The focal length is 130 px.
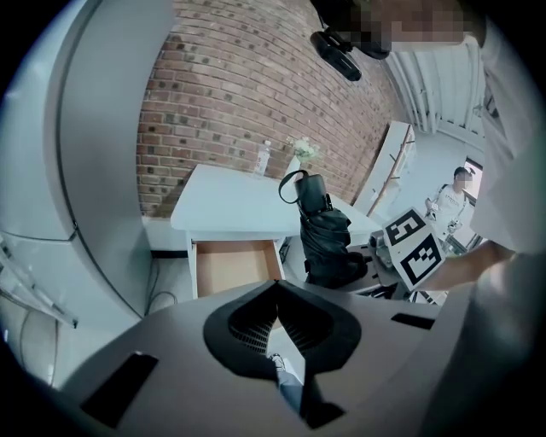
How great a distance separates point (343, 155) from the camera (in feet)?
3.580

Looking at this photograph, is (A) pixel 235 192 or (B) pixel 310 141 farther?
(B) pixel 310 141

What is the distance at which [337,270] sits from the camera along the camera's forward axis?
16.6 cm

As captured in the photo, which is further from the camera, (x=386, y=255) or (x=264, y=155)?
(x=264, y=155)

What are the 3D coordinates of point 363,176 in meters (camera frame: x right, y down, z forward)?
(1.139, -0.531, 1.418)

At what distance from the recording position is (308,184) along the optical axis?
157 millimetres

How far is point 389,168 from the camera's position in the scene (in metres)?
1.161

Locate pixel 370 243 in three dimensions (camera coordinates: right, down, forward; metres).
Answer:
(0.159, 0.043, 0.181)

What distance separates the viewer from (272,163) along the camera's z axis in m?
0.861

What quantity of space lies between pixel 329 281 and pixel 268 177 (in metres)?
0.816

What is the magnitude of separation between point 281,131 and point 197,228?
807 mm

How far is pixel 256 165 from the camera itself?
0.690 m

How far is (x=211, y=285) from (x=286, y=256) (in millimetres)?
972

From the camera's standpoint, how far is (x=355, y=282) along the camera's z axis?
0.500ft

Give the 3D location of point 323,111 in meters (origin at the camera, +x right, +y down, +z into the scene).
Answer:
(0.372, -0.796, 0.767)

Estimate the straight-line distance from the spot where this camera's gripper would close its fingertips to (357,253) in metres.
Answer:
0.162

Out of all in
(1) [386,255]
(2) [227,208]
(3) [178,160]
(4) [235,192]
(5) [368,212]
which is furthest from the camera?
(5) [368,212]

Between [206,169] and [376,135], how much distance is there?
5.905 feet

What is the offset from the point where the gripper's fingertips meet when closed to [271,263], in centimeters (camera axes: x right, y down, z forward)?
(-1.7, 12.8, 38.3)

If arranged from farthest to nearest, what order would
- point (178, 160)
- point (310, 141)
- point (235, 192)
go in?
point (310, 141)
point (178, 160)
point (235, 192)

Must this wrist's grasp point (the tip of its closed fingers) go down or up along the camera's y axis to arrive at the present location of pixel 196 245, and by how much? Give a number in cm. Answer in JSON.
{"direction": "down", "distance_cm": 3.2}

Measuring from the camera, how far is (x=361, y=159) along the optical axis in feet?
4.030

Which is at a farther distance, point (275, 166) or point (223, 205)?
point (275, 166)

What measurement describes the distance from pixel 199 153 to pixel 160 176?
266 mm

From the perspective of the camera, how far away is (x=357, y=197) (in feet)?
5.191

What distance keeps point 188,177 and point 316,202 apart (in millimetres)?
793

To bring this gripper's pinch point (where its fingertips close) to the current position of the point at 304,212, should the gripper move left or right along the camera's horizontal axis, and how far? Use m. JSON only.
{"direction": "right", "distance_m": 0.033}
